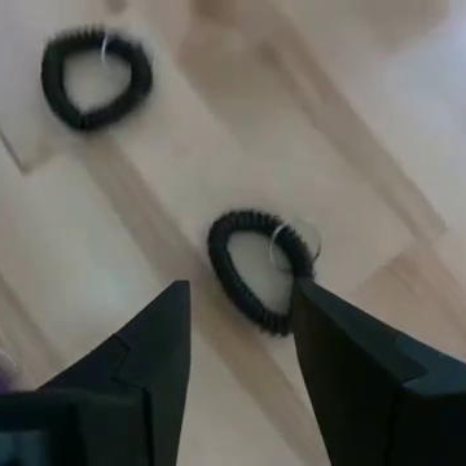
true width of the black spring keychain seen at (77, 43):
2.0 inches
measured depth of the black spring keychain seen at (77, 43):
7.8 inches
